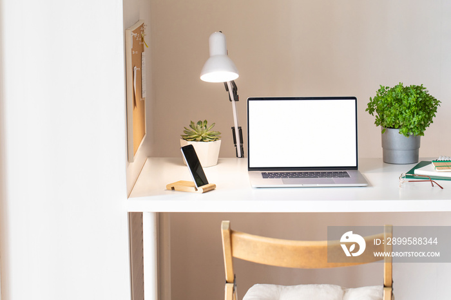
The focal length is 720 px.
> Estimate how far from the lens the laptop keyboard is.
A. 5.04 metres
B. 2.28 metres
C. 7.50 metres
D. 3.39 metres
B.
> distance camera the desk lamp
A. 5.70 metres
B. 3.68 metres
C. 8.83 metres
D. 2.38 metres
D.
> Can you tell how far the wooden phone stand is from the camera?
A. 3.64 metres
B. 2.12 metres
B.
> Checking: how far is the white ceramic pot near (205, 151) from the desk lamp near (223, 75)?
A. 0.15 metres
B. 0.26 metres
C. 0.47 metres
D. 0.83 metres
B.
